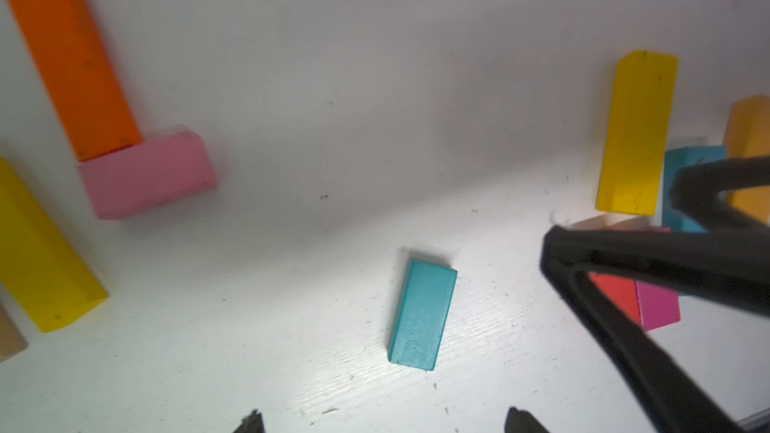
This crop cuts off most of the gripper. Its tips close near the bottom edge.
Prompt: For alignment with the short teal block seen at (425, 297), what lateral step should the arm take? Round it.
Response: Right: 2 centimetres.

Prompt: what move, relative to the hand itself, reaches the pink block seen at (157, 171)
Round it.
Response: Left: 12 centimetres, up: 5 centimetres and forward: 9 centimetres.

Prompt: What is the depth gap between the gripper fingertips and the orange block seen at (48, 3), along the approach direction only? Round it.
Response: About 12 centimetres.

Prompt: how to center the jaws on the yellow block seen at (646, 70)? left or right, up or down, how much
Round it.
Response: Right: 14 centimetres and up: 9 centimetres.

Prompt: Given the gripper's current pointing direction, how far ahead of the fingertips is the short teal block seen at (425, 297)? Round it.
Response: About 9 centimetres.

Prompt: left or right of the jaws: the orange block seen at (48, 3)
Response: Left.

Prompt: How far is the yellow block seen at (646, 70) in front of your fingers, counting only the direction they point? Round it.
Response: About 14 centimetres.

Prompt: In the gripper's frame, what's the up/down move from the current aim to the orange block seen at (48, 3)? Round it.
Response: Up: 12 centimetres.

